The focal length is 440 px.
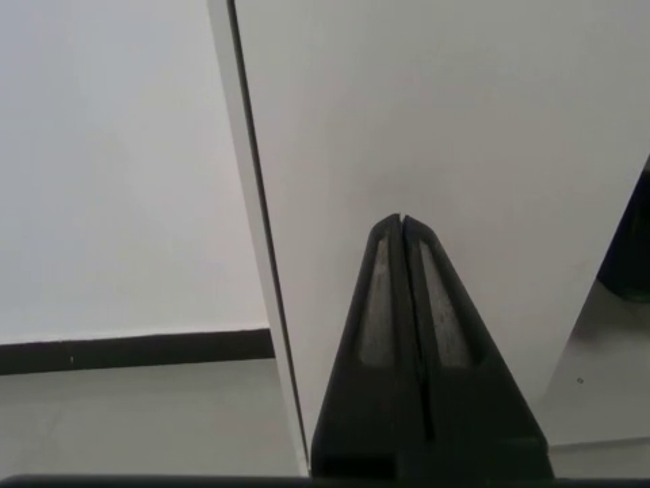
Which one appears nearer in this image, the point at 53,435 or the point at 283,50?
the point at 283,50

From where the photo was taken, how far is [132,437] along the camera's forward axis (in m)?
0.654

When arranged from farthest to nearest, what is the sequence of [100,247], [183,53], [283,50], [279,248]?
[100,247] > [183,53] > [279,248] > [283,50]

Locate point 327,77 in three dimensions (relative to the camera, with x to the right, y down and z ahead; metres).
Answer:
(0.001, -0.075, 0.203)

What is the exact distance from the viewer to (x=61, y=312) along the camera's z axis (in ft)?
2.205

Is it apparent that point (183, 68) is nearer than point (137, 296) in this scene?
Yes

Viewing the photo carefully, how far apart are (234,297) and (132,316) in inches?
6.15

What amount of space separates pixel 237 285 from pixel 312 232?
1.389ft

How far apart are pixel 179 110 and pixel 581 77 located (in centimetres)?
40.6

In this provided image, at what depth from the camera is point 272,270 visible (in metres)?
0.261

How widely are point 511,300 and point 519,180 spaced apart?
0.323 feet

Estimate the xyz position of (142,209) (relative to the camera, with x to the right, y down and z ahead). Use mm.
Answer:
(-223, -42, 569)

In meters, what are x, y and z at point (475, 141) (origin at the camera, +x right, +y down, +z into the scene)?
(0.080, -0.054, 0.229)

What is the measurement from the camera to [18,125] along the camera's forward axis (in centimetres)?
50.7

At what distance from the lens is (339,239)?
0.251 metres

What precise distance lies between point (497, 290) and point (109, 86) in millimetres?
435

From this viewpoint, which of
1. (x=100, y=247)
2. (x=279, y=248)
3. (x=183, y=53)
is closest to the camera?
(x=279, y=248)

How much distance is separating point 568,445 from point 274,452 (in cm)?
38.2

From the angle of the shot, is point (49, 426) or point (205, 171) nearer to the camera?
point (205, 171)

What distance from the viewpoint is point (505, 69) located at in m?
0.208

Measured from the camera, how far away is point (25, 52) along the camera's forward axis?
46.3 cm

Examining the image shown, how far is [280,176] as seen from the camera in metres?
0.225

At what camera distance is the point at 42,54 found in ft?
1.520
